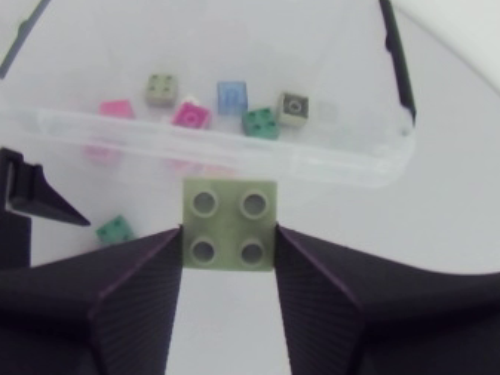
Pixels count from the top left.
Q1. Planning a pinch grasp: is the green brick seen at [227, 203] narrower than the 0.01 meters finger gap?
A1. nope

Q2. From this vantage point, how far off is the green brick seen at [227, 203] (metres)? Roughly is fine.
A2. about 0.11 meters

